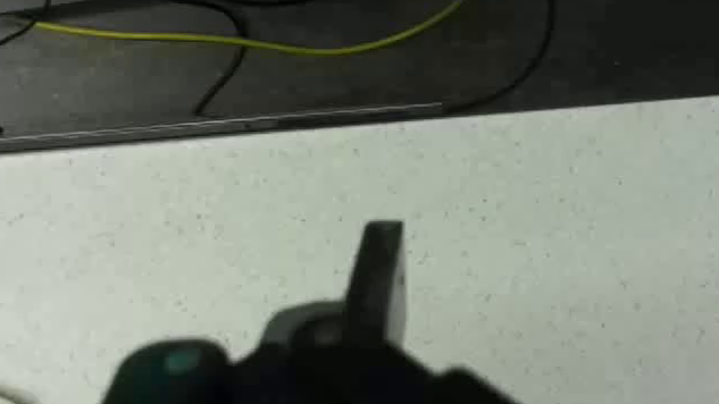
Q: hey which is further back, the spot at (x=25, y=156) or the spot at (x=103, y=101)
A: The spot at (x=103, y=101).
Q: hey which is further back, the spot at (x=450, y=65) or the spot at (x=379, y=127)
A: The spot at (x=450, y=65).
Q: Please report the distance between the lens and the spot at (x=32, y=356).
A: 43.4 cm.
Q: Is the spot at (x=52, y=247) less than 20 cm out from the lens?
A: No.
Q: Tell me how far into the scene the spot at (x=715, y=157) sits, measured from the camera.
A: 42.8 cm.
